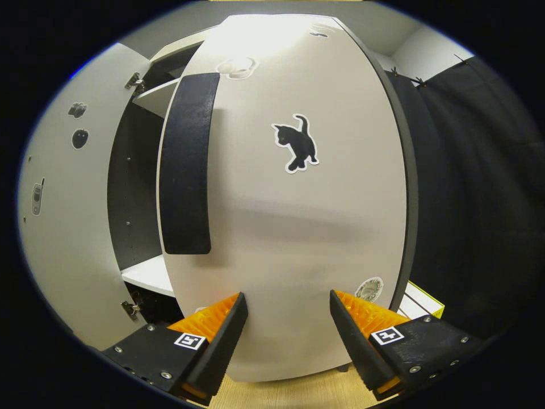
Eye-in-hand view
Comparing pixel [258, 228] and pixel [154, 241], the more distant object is pixel [154, 241].
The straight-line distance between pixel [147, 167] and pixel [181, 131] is 36.3 centimeters.
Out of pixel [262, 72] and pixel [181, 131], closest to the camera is pixel [181, 131].
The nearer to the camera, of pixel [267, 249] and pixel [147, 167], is pixel [267, 249].
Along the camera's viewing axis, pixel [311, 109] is 15.9 centimeters out.
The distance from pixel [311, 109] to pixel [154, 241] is 47.6 centimeters.
